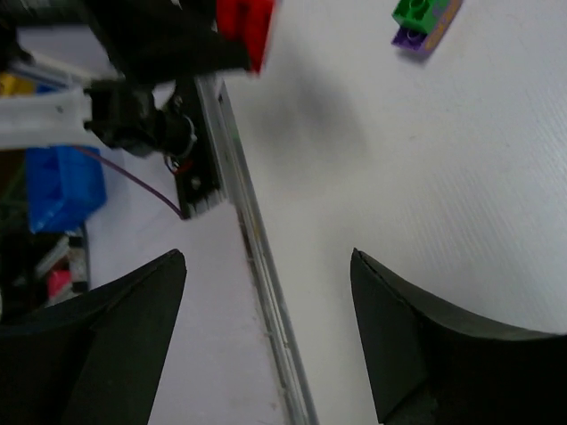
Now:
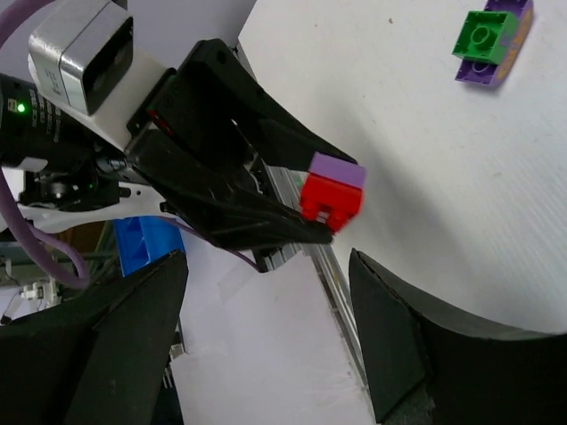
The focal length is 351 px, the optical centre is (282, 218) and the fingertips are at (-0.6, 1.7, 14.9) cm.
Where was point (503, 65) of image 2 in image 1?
[431, 36]
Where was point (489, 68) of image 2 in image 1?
[420, 36]
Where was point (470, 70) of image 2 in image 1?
[405, 38]
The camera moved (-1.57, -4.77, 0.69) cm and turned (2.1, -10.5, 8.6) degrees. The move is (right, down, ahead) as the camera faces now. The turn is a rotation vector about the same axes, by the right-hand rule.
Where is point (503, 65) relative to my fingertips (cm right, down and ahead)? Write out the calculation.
Same point in image 1: (431, 36)
Lens distortion: small
Corrected for the turn = (431, 36) rotated by (-2.1, 10.5, -8.6) degrees = (478, 9)
Parallax in y = 9 − 65 = -56 px
Pixels from centre = 9 − 218 = -209 px
Depth = (focal length × move down − pixels from centre × move ahead) / parallax = (351 × (-4.77) − (-209) × 0.69) / (-56) = (-1674.27 − (-144.21)) / (-56) = -1530.06 / (-56) = 27.3 cm
Right of the camera ≈ 17.4 cm
Down from the camera ≈ -12.1 cm
From the fingertips = (right, down, depth) − fingertips = (17.4, -12.1, 27.3) − (-0.6, 1.7, 14.9) = (18.0, -13.8, 12.4) cm
Between the fingers? no
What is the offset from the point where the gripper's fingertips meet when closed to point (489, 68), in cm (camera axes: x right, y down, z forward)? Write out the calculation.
Same point in image 1: (420, 36)
Lens distortion: small
Corrected for the turn = (420, 36) rotated by (-2.1, 10.5, -8.6) degrees = (466, 12)
Parallax in y = 12 − 68 = -56 px
Pixels from centre = 12 − 218 = -206 px
Depth = (focal length × move down − pixels from centre × move ahead) / parallax = (351 × (-4.77) − (-206) × 0.69) / (-56) = (-1674.27 − (-142.14)) / (-56) = -1532.13 / (-56) = 27.4 cm
Right of the camera ≈ 16.5 cm
Down from the camera ≈ -11.9 cm
From the fingertips = (right, down, depth) − fingertips = (16.5, -11.9, 27.4) − (-0.6, 1.7, 14.9) = (17.1, -13.6, 12.5) cm
Between the fingers? no
